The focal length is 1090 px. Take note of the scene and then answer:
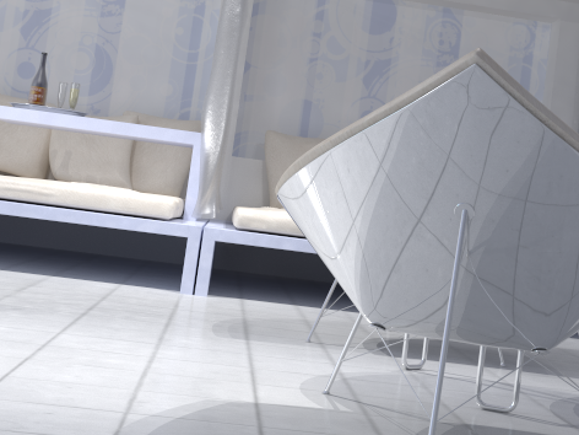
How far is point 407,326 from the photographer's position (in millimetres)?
2218

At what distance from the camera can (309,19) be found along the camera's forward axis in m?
7.06

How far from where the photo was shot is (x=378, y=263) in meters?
2.18

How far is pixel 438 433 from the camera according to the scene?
7.64 ft

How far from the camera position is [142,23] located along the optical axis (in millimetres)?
6997

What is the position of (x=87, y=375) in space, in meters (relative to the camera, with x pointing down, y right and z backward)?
(0.35, -0.45, -2.52)

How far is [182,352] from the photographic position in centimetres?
306

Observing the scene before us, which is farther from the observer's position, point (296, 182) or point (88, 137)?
point (88, 137)

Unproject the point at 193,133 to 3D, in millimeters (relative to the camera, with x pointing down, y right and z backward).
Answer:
(-432, -491, -5610)

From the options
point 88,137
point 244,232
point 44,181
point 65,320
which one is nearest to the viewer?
point 65,320

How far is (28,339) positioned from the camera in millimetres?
2951

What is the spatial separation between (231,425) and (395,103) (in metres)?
0.70

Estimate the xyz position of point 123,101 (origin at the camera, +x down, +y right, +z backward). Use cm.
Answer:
(-74, -106, -700)

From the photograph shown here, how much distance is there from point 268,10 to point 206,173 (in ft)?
8.06

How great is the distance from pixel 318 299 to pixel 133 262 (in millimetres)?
1454

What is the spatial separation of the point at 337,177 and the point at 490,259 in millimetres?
335

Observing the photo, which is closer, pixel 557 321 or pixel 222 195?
pixel 557 321

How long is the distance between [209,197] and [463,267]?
9.53ft

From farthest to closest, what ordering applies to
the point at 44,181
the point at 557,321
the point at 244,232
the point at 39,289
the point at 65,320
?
1. the point at 44,181
2. the point at 244,232
3. the point at 39,289
4. the point at 65,320
5. the point at 557,321

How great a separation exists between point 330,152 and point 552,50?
5.29 m

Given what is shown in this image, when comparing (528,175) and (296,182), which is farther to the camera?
(296,182)

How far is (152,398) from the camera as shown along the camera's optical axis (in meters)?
2.34

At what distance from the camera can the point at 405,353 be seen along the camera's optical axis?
3.24 metres
